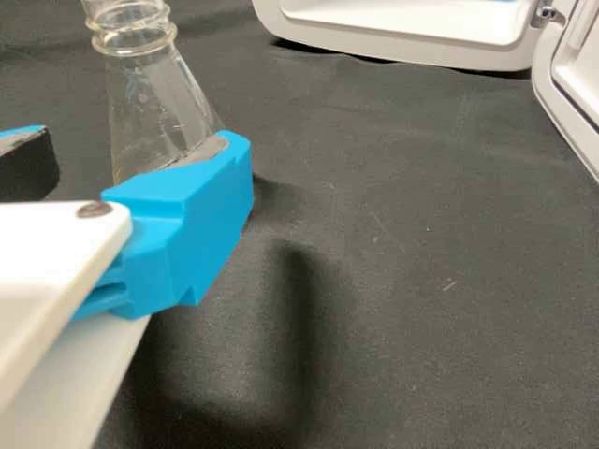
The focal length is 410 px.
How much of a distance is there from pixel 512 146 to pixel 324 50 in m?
0.212

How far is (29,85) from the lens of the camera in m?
0.397

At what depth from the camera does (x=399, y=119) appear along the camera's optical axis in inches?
12.95

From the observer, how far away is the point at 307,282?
0.228m

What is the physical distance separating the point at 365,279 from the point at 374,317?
0.024 metres

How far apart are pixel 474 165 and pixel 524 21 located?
0.140 metres

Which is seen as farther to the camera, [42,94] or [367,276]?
[42,94]

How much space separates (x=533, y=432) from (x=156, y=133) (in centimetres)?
24.4

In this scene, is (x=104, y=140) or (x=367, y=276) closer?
(x=367, y=276)

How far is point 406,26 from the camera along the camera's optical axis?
14.73 inches

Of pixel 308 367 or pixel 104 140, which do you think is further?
pixel 104 140

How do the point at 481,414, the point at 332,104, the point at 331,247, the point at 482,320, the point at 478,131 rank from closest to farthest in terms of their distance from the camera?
the point at 481,414 → the point at 482,320 → the point at 331,247 → the point at 478,131 → the point at 332,104

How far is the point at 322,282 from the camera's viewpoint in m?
0.228

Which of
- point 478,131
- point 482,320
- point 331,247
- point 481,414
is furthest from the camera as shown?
point 478,131

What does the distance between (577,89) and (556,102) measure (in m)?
0.021

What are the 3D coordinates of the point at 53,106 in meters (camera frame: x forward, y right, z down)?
(0.369, -0.217, -0.107)

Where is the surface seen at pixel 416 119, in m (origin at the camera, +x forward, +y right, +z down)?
(0.328, 0.097, -0.085)

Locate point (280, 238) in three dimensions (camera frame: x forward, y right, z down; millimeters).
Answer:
(251, -10, 8)

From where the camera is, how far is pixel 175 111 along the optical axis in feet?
0.812

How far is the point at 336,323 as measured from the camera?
0.211m

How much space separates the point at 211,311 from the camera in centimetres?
21.9

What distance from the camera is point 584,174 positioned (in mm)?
275

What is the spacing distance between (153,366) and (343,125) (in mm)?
224
